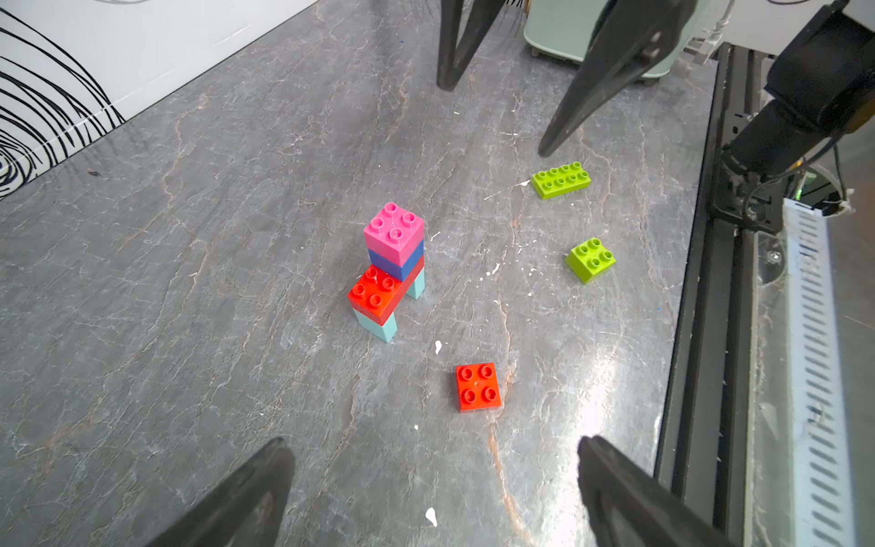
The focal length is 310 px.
If a tool sweeps the blue brick @ (399, 272) rightward in the camera image, does the blue brick @ (399, 272) get closer to the lime green brick @ (557, 181)?
yes
Someone faces the lens and wants the lime green brick @ (557, 181). Starting from the pink brick @ (396, 229), which way should they reach, their left or right?
left
Under the convention that brightness falls off with distance from the lens in a depth image, which object shows up more dimly, the lime green brick @ (557, 181) or the blue brick @ (399, 272)?
the lime green brick
